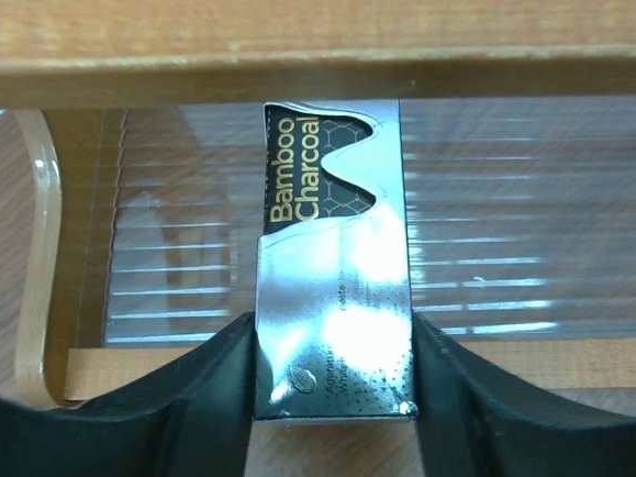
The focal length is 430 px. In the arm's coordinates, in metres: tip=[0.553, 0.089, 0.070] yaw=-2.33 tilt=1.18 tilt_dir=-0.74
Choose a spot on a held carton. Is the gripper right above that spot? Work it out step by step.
Held carton: pixel (334, 298)
Where the gripper would land: (333, 322)
Gap right in the picture ≈ 0.001 m
Gap up in the picture ≈ 0.004 m
Picture right, in the arm's axes = (cos(yaw), sin(yaw)) = (cos(-2.33), sin(-2.33)) = (-0.688, -0.725)
Picture up, in the arm's axes = (-sin(yaw), cos(yaw)) = (0.725, -0.688)
Move = gap right · picture right + gap up · picture up = 0.001 · (-0.688, -0.725) + 0.004 · (0.725, -0.688) = (0.002, -0.003) m
Goal = tip + move = (0.553, 0.089) + (0.002, -0.003) = (0.555, 0.086) m
Distance to move = √(0.002² + (-0.003)²) = 0.004 m
Lined up (within 0.02 m)? 0.004 < 0.02, so yes
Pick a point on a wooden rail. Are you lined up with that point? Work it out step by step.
Wooden rail: pixel (328, 50)
Where the gripper would land: (333, 322)
Gap right in the picture ≈ 0.004 m
Gap up in the picture ≈ 0.008 m
Picture right, in the arm's axes = (cos(yaw), sin(yaw)) = (cos(-2.33), sin(-2.33)) = (-0.688, -0.725)
Picture up, in the arm's axes = (-sin(yaw), cos(yaw)) = (0.725, -0.688)
Move = gap right · picture right + gap up · picture up = 0.004 · (-0.688, -0.725) + 0.008 · (0.725, -0.688) = (0.003, -0.008) m
Goal = tip + move = (0.553, 0.089) + (0.003, -0.008) = (0.556, 0.081) m
Distance to move = √(0.003² + (-0.008)²) = 0.009 m
Lined up (within 0.02 m)? 0.009 < 0.02, so yes
